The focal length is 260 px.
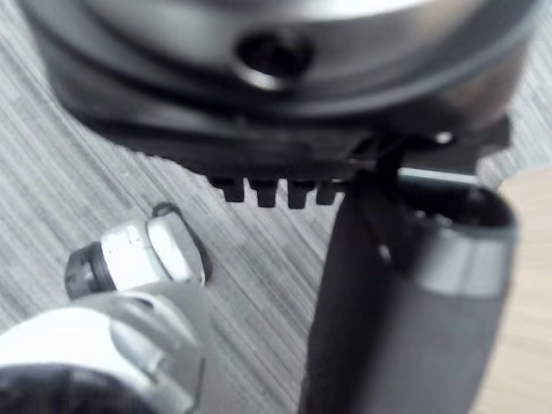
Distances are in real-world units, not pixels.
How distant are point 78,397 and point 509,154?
53.44 inches

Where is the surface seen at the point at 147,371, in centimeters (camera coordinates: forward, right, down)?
(12.5, -6.8, 7.2)

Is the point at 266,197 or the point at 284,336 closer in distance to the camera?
the point at 266,197

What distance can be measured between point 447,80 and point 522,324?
2.179ft

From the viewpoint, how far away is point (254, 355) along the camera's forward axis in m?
0.598

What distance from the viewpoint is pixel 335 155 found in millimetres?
58

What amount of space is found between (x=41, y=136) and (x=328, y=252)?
682 millimetres

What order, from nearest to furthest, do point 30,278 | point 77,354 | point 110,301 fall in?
point 77,354 → point 110,301 → point 30,278

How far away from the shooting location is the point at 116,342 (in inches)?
4.94

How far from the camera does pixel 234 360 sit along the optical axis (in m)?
0.583

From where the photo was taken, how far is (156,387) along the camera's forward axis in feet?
0.401

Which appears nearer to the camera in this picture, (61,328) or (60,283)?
(61,328)

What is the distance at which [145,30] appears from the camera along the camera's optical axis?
0.038 metres

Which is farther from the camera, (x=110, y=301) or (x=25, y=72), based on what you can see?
(x=25, y=72)

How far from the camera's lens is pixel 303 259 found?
0.663 metres

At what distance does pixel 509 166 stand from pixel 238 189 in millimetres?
1270

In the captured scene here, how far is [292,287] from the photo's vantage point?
645 millimetres

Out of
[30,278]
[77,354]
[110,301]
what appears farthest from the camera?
[30,278]

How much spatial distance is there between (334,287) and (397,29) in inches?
2.09

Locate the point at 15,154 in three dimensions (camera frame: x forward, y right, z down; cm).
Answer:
(48.4, -52.8, -13.4)

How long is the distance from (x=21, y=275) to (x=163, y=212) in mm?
272

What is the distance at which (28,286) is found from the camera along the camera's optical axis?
47.6 cm

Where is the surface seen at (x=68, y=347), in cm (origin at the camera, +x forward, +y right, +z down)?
(11.7, -10.1, 5.7)
